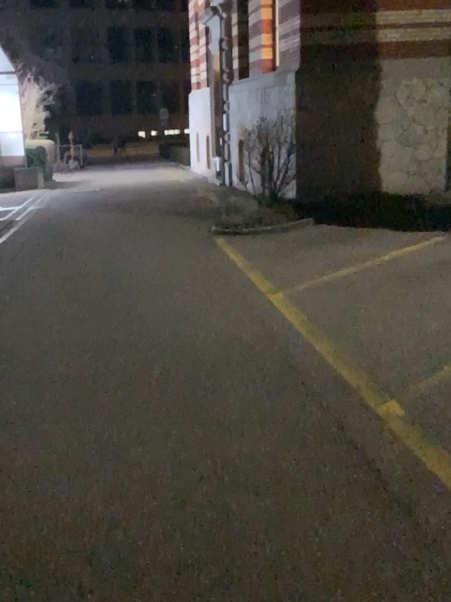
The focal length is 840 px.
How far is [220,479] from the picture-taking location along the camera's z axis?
3672 mm

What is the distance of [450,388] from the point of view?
4.66m

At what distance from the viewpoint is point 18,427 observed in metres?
4.40

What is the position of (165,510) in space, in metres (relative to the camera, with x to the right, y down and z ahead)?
(-0.25, 0.85, 3.39)

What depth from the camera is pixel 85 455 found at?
158 inches

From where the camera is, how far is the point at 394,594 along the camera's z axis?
272 centimetres

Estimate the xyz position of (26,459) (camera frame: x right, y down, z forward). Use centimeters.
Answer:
(-95, 76, 397)

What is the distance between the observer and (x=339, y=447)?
3954 mm

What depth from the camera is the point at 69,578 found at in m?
2.90

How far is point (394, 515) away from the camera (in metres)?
3.26

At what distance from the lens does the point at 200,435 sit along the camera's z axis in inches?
165
